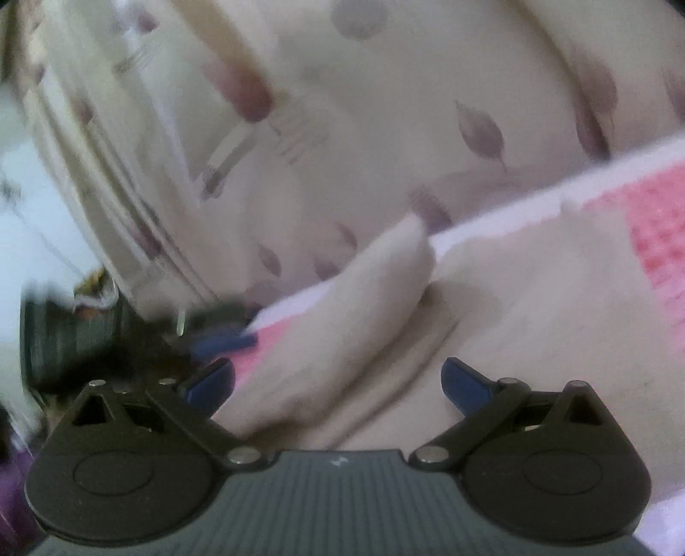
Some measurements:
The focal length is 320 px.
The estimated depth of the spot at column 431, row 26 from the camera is 287 mm.
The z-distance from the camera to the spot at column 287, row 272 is 688 mm.
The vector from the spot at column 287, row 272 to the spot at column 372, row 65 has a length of 457 mm.
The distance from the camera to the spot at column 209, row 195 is 633 mm.
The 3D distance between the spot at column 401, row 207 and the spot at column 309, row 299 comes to 253 mm.
